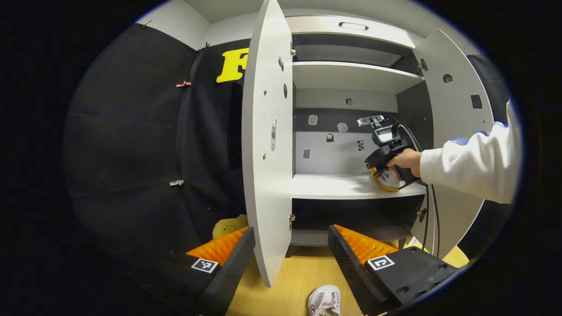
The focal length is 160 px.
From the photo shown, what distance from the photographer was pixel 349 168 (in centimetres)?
65.4

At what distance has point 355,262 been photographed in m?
0.071

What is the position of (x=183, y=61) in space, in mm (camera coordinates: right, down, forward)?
(-702, -766, 712)

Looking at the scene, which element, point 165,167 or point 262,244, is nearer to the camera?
point 262,244

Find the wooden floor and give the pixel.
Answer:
(294, 279)

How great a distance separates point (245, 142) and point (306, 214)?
55.7 centimetres

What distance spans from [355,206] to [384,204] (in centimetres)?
16.4

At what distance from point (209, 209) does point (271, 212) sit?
84.0 cm

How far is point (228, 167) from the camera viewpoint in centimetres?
87.5

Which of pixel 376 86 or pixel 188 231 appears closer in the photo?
pixel 376 86

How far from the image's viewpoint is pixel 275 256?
0.275 m

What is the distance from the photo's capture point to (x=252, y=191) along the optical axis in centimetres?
17.8

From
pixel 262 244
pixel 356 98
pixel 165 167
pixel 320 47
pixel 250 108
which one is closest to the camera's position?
pixel 250 108

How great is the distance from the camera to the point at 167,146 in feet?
2.397

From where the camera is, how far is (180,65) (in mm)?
694

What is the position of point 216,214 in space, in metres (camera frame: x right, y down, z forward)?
(-0.436, 0.426, 0.898)

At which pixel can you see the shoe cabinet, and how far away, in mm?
(352, 75), 431 mm

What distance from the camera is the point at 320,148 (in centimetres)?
66.9

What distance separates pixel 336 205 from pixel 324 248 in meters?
0.235
